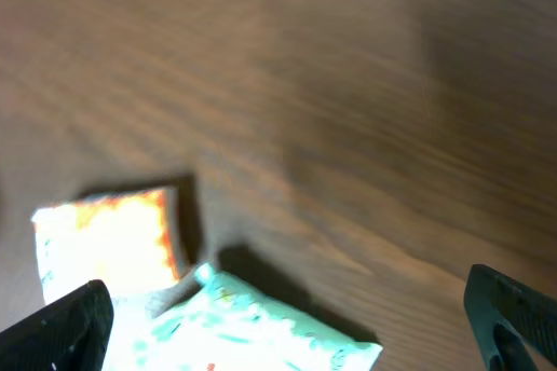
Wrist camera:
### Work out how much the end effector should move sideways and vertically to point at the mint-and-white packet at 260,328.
0.4 inches left and 3.2 inches down

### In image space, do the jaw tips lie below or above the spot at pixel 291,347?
above

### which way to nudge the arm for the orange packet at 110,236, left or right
left

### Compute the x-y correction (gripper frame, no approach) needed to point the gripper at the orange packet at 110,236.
3.5 inches left and 1.3 inches down

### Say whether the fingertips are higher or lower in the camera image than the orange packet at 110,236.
lower

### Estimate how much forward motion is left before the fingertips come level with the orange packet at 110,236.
3.1 inches

